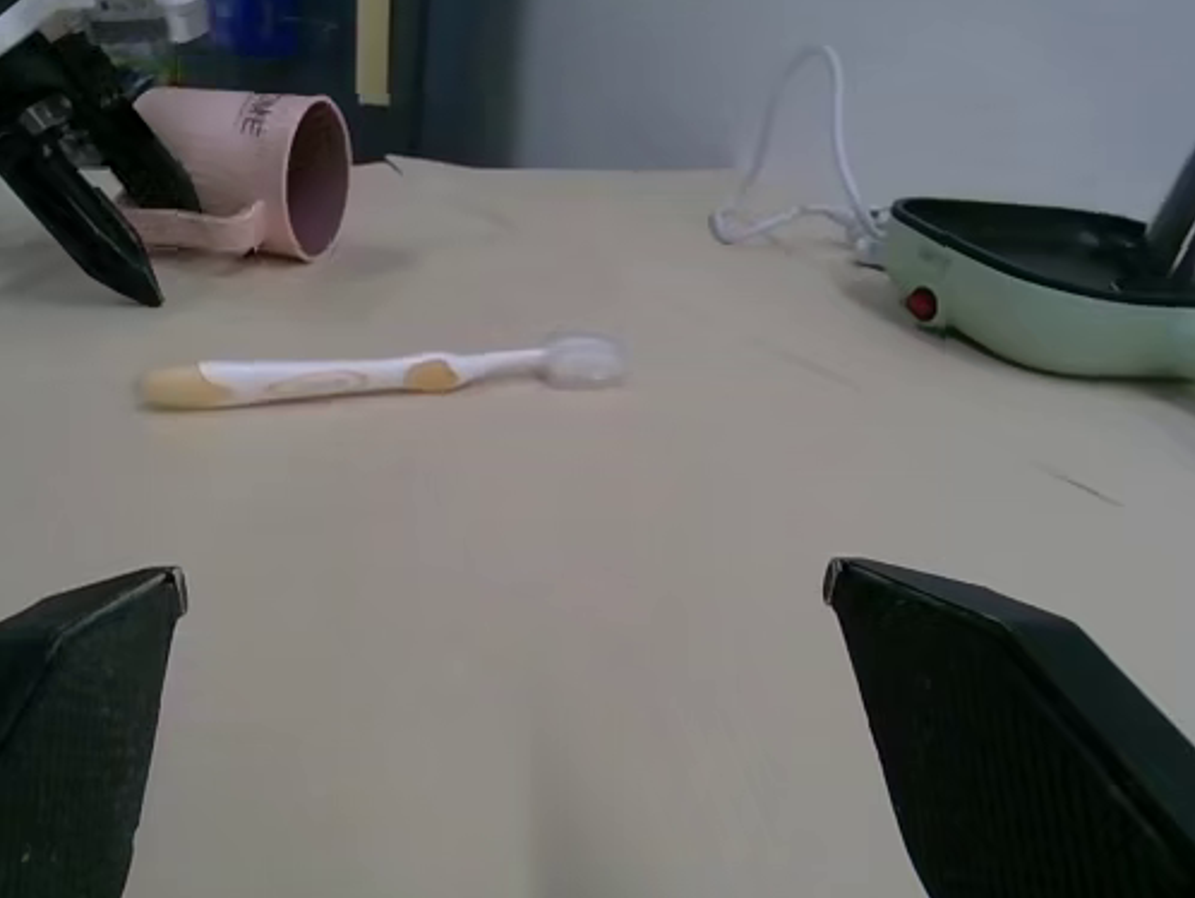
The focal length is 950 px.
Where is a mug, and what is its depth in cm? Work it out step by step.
Pixel: (248, 174)
Edge pixels: (230, 255), (241, 93)
Apparent size = sqrt((241 - 230)^2 + (255 - 93)^2) = 162 px
Actual size: about 8.0 cm
Depth = focal length * actual size / apparent size = 950 * 8.0 / 162 = 46.9 cm
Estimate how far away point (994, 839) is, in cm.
7.2
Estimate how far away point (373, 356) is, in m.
0.380
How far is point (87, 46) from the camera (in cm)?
38.3
